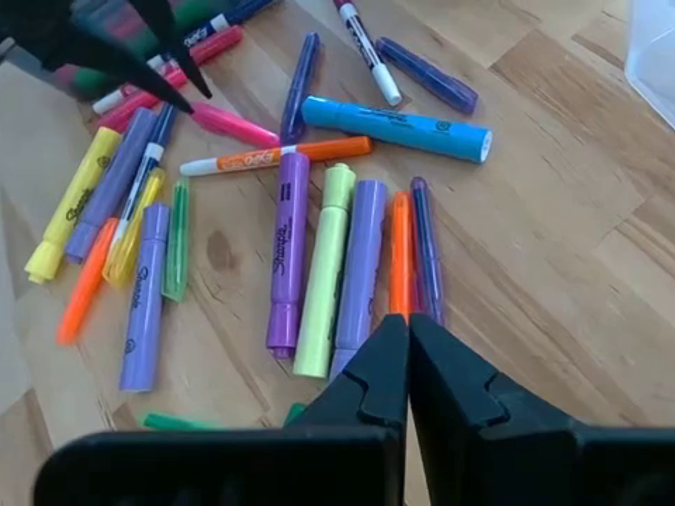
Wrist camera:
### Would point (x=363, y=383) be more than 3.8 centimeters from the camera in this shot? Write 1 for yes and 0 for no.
1

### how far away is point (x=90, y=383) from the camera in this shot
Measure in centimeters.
29.6

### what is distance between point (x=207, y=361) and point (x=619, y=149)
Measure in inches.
10.0

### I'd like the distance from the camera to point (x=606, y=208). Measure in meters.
0.217

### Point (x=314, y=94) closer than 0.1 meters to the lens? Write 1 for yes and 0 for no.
0

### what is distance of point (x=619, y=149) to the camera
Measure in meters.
0.224

